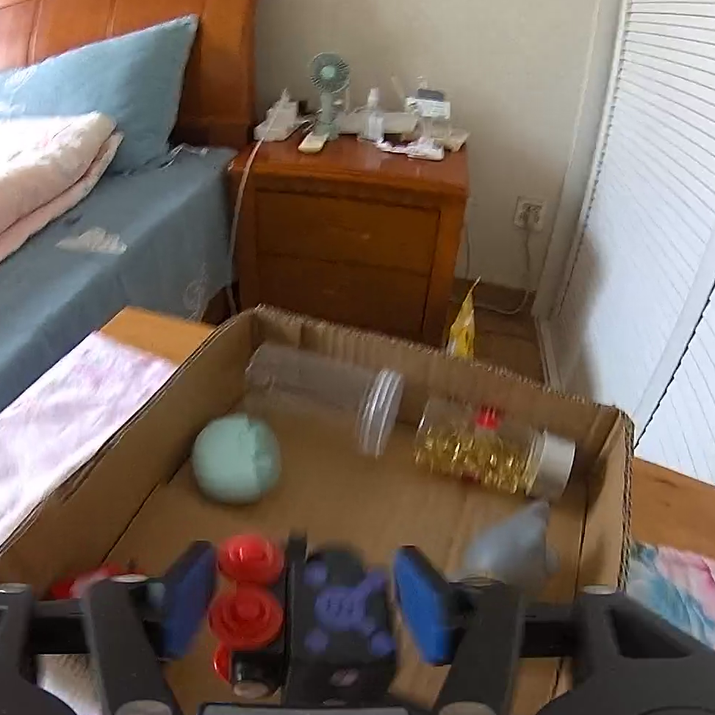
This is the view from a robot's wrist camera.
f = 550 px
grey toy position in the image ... (514, 552)
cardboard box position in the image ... (609, 500)
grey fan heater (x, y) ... Grey fan heater not visible.
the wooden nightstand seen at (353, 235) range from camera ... 105.7 cm.
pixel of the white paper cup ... No white paper cup in this image.
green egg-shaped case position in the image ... (238, 469)
